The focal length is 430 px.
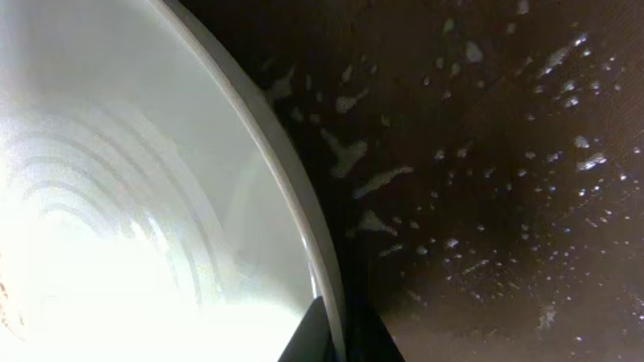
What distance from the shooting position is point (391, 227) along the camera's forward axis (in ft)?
0.289

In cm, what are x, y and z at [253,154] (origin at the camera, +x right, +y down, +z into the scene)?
(-1.4, -0.6, 9.0)

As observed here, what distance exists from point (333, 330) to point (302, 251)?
0.061 ft

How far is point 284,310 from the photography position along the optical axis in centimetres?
10.1

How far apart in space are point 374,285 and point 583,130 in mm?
52

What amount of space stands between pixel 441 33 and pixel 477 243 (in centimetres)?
4.0

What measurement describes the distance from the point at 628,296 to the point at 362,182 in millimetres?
52

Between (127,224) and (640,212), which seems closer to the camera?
(640,212)

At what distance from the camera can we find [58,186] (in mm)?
120

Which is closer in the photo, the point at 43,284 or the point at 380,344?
the point at 380,344

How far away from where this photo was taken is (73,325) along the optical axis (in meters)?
0.138

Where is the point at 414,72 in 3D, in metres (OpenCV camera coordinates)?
(0.017, -0.019, 0.075)

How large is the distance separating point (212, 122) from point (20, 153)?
0.068 metres

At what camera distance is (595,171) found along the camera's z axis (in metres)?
0.069

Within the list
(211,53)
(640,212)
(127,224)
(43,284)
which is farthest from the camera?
(43,284)

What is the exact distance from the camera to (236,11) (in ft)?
0.280

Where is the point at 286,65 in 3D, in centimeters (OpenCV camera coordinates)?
(-0.7, -2.3, 8.5)

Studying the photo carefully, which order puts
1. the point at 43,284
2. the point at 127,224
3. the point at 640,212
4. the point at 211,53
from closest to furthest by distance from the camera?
the point at 640,212 < the point at 211,53 < the point at 127,224 < the point at 43,284

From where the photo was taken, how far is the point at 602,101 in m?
0.065

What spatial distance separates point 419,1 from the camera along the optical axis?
71mm

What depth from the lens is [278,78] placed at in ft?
0.285

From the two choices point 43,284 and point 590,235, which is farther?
point 43,284

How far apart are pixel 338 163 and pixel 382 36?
27mm
